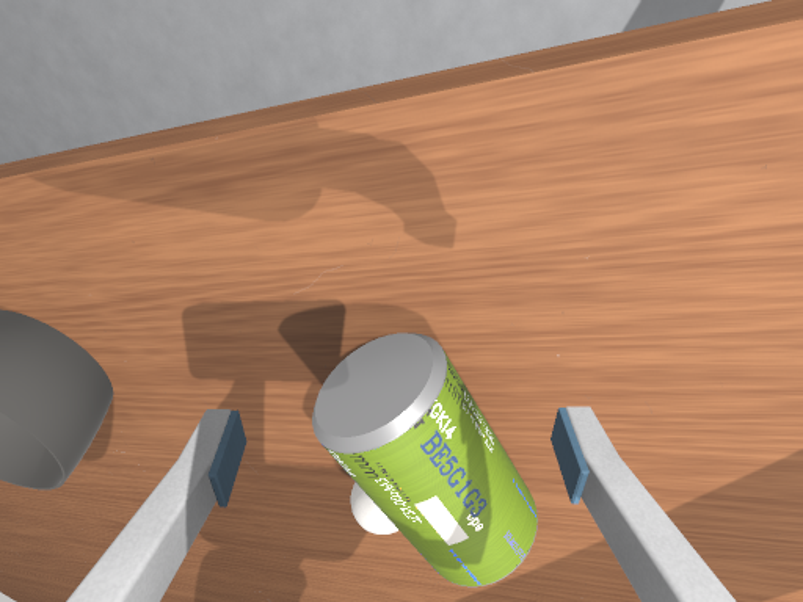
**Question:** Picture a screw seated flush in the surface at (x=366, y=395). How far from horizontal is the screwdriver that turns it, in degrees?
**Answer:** About 0 degrees.

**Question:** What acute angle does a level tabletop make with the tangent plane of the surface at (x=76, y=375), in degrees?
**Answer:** About 77 degrees.

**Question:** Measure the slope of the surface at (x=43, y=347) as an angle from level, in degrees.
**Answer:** About 77 degrees.

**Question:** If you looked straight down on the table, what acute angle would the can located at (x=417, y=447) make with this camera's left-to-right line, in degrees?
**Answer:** About 62 degrees.

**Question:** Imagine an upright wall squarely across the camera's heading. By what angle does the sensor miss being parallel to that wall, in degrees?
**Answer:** About 48 degrees.

